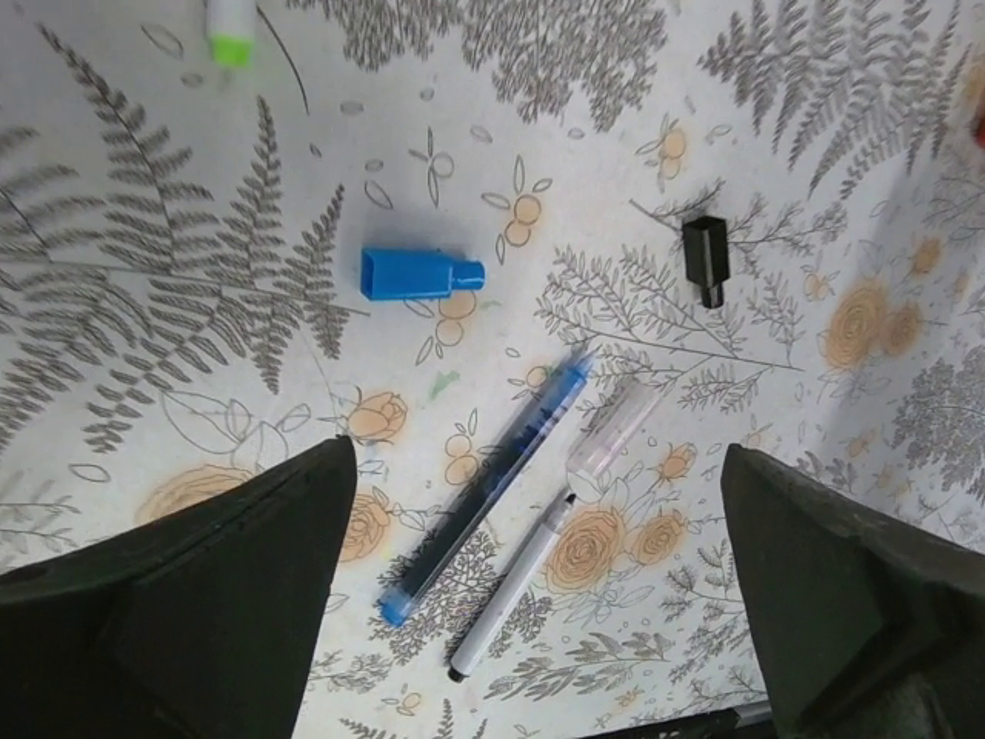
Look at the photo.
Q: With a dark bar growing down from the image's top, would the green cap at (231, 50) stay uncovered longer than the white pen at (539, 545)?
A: no
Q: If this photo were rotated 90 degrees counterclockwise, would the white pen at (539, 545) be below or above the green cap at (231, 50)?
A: above
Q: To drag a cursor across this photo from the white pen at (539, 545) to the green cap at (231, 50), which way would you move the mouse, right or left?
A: left
